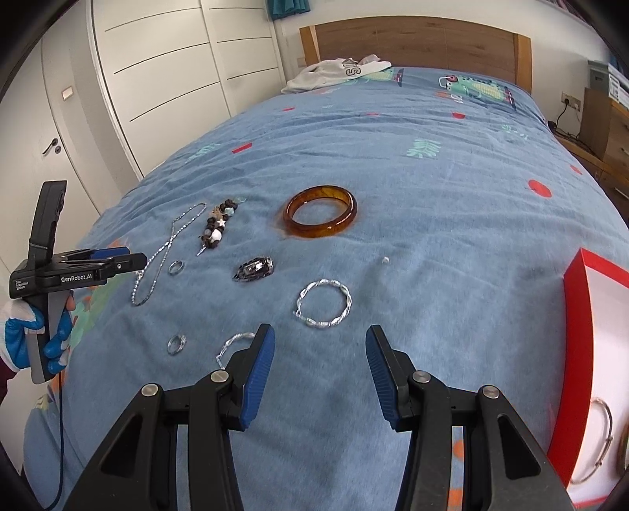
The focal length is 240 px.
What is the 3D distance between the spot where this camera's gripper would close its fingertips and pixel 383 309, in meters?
0.052

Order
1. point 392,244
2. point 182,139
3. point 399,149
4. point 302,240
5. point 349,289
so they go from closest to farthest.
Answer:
point 349,289
point 392,244
point 302,240
point 399,149
point 182,139

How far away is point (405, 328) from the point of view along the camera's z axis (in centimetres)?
14.6

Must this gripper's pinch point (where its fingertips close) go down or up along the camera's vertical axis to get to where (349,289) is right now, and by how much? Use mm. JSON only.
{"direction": "up", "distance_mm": 21}

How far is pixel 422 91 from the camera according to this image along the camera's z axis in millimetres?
741

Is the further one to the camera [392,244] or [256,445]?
[392,244]

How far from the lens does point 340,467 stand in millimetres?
98

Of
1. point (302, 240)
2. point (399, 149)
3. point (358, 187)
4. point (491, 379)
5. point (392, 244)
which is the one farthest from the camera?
point (399, 149)

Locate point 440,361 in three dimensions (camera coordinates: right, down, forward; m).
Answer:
(0.075, 0.058, 0.130)

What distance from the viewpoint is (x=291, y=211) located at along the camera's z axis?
10.05 inches

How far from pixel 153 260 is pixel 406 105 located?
731 mm

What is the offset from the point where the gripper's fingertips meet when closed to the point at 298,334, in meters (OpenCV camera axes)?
(-0.016, 0.009, 0.033)

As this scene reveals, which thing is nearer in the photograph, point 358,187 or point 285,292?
point 285,292

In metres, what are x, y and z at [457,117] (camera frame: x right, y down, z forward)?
(0.358, -0.395, 0.469)

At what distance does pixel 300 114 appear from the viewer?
0.570 m

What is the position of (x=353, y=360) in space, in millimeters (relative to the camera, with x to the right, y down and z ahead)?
(20, 56, 140)

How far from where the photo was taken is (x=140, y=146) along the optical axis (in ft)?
2.734

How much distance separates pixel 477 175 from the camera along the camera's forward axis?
267 millimetres

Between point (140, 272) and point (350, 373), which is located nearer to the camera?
point (350, 373)

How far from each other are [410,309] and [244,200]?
238 mm

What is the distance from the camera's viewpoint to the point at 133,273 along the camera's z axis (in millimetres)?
250

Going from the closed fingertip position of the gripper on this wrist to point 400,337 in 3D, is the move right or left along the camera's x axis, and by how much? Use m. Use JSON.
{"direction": "right", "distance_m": 0.049}

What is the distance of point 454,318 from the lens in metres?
0.147

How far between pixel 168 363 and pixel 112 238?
1.222ft

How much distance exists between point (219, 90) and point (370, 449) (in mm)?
1681

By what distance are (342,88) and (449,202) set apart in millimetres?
1007

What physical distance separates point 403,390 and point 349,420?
6.4 centimetres
